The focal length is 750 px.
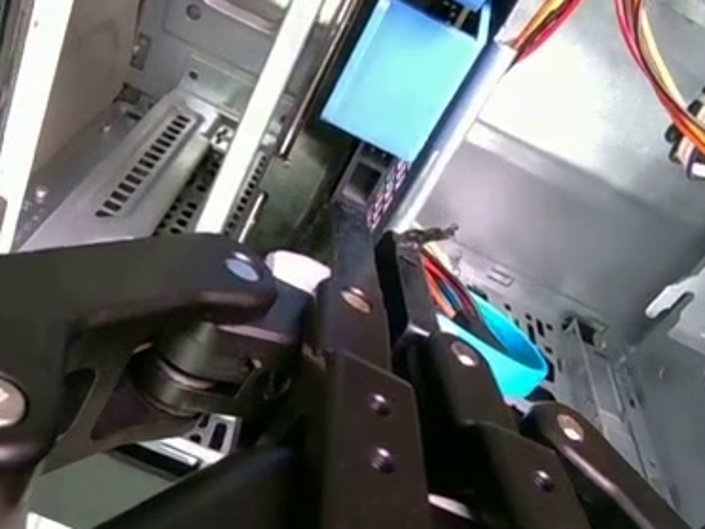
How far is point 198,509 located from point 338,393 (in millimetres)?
24

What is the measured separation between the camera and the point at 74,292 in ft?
0.293

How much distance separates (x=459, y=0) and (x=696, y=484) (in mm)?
201

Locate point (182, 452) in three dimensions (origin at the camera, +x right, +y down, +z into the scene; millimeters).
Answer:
(-42, 47, 182)

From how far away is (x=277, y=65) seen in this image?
0.483 feet

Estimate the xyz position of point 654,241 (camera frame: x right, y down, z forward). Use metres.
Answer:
(0.128, -0.009, 0.329)

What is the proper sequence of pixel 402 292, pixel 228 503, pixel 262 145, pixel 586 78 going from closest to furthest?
pixel 228 503, pixel 402 292, pixel 262 145, pixel 586 78

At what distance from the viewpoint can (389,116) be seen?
0.148 metres

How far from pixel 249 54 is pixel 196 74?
2.4cm

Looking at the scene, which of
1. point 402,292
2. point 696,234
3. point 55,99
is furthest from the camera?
point 696,234

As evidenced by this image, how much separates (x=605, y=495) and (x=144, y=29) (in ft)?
0.845

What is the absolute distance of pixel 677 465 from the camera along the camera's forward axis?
0.275 meters

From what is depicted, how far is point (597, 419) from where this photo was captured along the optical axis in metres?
0.276

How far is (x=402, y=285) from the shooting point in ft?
0.449

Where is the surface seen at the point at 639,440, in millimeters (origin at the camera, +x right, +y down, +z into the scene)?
(111, 68, 292)

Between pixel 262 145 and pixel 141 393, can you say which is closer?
pixel 141 393

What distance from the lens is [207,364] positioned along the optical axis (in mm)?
107

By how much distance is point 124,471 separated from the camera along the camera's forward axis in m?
0.180

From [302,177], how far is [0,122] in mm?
60

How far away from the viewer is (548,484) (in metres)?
0.095

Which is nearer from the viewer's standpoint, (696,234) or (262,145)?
(262,145)

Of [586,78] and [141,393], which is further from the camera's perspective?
[586,78]

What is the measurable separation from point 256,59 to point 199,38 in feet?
0.077
